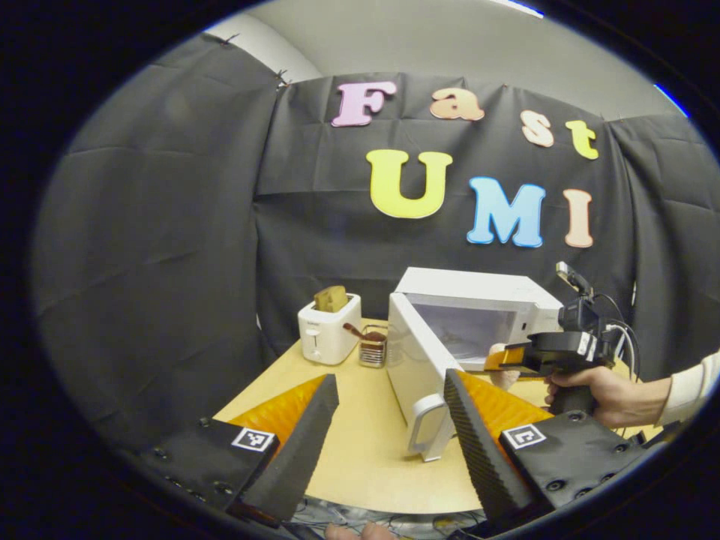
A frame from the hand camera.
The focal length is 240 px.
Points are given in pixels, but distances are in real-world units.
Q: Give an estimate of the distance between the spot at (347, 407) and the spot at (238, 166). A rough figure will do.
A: Estimated: 41 in.
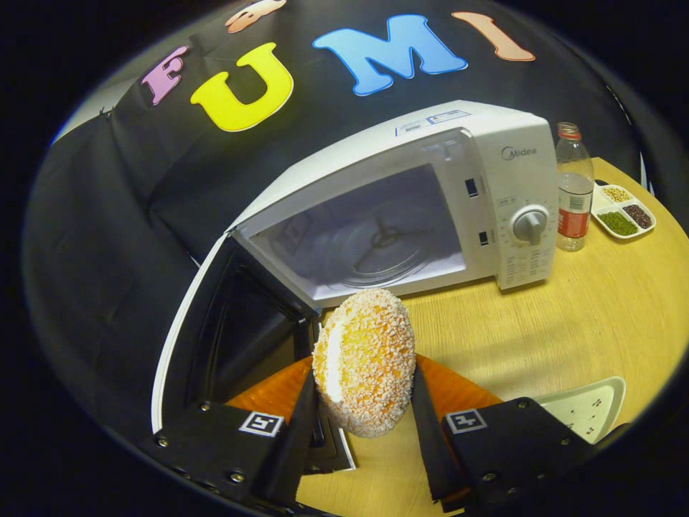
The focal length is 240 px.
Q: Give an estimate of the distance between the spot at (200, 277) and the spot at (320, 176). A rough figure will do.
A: Estimated: 7 in.
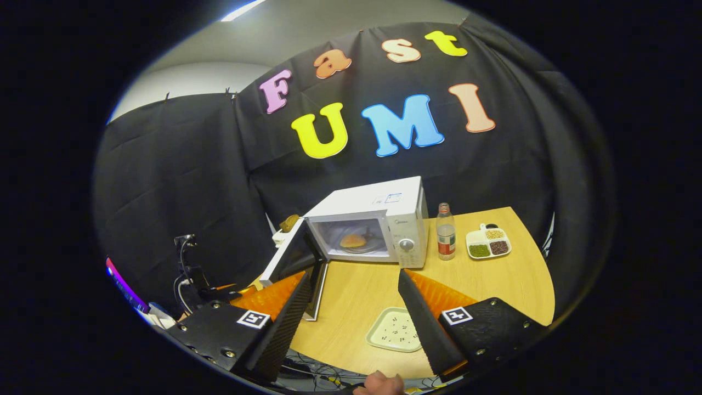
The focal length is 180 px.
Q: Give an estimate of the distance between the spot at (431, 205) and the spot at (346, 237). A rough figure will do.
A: Estimated: 17 in.
